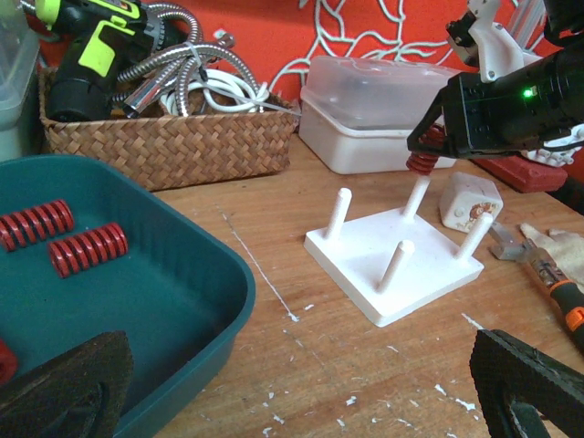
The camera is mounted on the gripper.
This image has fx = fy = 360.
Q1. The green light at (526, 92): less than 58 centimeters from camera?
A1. Yes.

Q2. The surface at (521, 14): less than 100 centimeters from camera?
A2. Yes.

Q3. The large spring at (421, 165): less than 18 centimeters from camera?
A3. No.

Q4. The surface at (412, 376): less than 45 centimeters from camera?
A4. Yes.

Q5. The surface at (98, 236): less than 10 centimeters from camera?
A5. No.

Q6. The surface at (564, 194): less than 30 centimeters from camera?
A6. No.

